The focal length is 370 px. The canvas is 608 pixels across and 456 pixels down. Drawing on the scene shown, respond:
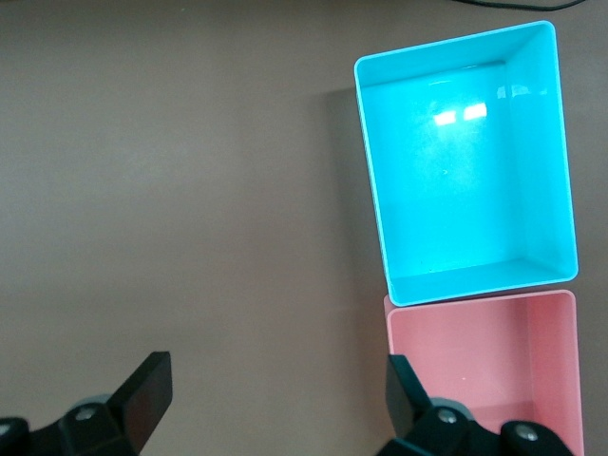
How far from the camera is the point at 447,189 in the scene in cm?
56.2

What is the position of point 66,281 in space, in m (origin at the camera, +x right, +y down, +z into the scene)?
(-0.405, 0.088, 0.616)

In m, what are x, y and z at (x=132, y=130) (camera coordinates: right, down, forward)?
(-0.277, -0.158, 0.583)

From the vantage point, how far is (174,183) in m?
0.588

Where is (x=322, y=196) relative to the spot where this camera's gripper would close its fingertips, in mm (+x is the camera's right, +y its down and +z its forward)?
(36, -112, 411)

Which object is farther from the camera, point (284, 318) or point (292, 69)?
point (284, 318)

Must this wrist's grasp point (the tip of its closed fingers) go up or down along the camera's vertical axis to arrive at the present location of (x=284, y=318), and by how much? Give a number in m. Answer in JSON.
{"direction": "down", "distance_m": 0.086}

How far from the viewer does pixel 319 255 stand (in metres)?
0.585

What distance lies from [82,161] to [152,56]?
0.203 metres

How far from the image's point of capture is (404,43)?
0.543m

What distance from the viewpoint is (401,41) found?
0.543 meters

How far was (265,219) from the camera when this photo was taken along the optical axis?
58.4cm

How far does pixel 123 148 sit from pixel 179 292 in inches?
9.80

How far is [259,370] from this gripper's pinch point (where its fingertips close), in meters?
0.485

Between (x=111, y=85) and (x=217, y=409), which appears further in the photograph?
(x=217, y=409)

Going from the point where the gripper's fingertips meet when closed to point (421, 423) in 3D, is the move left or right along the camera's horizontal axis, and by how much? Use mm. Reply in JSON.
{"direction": "right", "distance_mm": 44}

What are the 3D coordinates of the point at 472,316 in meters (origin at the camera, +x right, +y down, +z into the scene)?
(0.262, 0.138, 0.576)

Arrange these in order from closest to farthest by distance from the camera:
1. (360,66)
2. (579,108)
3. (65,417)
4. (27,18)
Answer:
(65,417) < (360,66) < (579,108) < (27,18)

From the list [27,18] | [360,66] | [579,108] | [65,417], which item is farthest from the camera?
[27,18]

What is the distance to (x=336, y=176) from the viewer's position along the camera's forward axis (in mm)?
570

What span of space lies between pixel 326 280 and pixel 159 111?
0.376m

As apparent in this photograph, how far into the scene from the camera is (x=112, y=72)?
57.5cm

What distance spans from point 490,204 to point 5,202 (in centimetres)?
78.8

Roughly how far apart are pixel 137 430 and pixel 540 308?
1.914 ft

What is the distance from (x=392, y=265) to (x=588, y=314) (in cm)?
31.3

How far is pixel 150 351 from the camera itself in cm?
61.9
